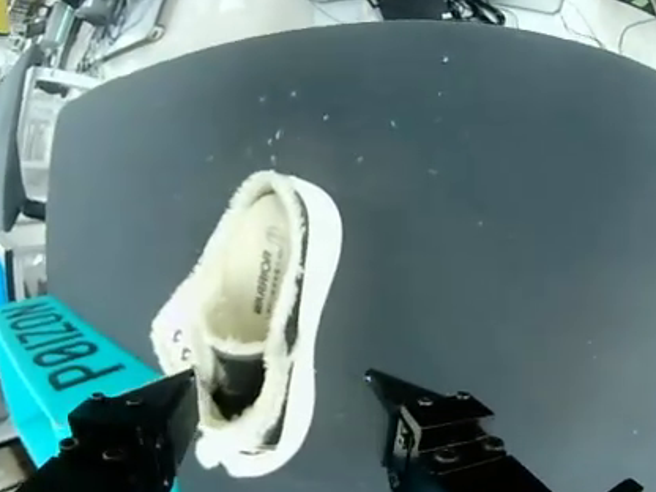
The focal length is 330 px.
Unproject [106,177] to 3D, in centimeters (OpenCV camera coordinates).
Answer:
(-29.6, -9.8, 37.4)

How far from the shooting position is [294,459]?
278mm

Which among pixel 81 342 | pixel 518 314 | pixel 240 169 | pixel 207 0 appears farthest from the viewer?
pixel 207 0

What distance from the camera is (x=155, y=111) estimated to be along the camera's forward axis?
1.071 feet

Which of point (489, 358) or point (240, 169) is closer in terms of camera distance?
point (489, 358)

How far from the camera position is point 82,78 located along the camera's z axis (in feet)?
3.033

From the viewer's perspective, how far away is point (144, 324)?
1.158 feet

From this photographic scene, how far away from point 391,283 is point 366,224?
45mm

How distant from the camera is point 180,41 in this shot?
4.193 ft

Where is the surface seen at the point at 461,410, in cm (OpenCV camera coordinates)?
(3.7, 4.3, 7.6)

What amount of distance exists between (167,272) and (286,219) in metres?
0.175

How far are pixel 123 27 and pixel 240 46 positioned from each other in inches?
74.33

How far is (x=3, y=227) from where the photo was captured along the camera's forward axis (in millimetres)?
748

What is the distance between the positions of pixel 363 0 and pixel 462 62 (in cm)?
89.6

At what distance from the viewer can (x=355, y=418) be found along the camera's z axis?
0.820ft

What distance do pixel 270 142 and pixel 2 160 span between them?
1.231 meters

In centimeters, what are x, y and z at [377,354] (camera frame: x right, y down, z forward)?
(3.9, 8.0, 24.0)

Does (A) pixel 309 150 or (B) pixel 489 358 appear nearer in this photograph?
(B) pixel 489 358

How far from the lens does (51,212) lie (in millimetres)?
475

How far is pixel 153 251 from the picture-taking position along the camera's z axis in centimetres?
33.4

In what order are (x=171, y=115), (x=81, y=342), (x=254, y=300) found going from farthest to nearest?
(x=81, y=342), (x=171, y=115), (x=254, y=300)

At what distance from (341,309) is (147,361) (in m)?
0.275

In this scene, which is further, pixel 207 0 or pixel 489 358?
pixel 207 0
